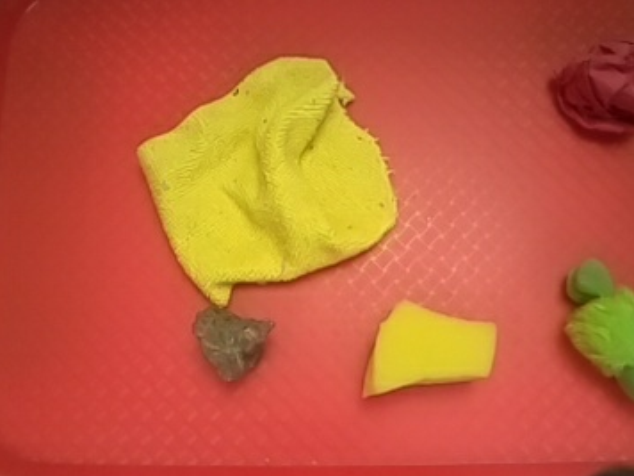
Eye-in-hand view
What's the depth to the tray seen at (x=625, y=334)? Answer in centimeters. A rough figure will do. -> ~25 centimeters.
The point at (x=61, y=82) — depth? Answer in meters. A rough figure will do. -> ~0.33 meters.
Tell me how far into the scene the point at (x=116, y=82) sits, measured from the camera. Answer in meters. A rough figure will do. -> ~0.33 meters.
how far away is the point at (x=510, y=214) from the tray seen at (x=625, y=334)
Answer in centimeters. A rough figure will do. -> ~8 centimeters.
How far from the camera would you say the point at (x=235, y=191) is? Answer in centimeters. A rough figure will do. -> ~30 centimeters.
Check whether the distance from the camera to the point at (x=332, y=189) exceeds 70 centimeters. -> No.
